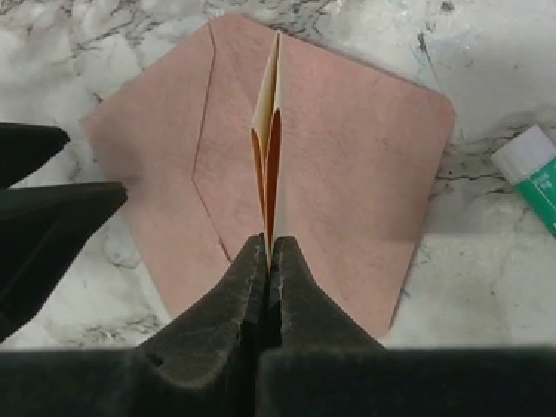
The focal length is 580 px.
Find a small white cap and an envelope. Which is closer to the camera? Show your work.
Small white cap: at (530, 149), depth ≈ 19.6 cm
Envelope: at (362, 132), depth ≈ 24.3 cm
Comparison: 19.6 < 24.3
Closer: small white cap
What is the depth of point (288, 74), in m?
0.254
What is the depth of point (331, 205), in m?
0.257
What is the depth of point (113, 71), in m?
0.305
